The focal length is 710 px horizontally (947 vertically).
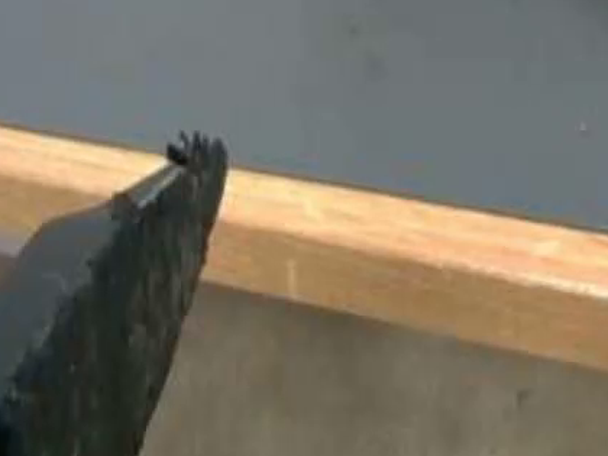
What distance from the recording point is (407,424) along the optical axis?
44.70 inches

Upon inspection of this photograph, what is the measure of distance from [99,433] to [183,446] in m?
1.139

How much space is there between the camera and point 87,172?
10.54 inches

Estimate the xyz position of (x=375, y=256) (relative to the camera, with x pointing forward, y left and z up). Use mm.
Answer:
(229, -24, -7)

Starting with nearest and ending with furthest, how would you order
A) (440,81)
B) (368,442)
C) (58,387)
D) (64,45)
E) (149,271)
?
(58,387), (149,271), (440,81), (64,45), (368,442)

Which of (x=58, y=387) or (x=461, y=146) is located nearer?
(x=58, y=387)

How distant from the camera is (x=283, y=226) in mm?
241

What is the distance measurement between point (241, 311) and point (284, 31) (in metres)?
1.052

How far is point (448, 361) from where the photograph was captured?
1190 mm

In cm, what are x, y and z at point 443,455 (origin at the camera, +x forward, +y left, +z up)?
(109.3, -22.0, -26.6)

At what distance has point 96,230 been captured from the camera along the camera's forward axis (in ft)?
0.342

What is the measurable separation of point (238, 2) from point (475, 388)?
36.55 inches

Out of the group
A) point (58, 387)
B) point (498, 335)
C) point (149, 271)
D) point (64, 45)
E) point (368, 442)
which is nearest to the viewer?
point (58, 387)

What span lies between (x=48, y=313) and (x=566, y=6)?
0.251 metres

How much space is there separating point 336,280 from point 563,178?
0.265 feet

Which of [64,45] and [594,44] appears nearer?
[594,44]

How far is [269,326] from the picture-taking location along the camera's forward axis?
1.302 m

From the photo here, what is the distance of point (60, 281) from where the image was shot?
3.81 inches

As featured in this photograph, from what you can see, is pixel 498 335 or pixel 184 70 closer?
pixel 498 335

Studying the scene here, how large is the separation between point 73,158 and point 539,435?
3.143 ft

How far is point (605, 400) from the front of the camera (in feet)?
3.557

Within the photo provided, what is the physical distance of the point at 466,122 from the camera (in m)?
0.248

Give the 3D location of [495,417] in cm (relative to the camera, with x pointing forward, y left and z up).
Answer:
(110.9, -30.9, -23.0)
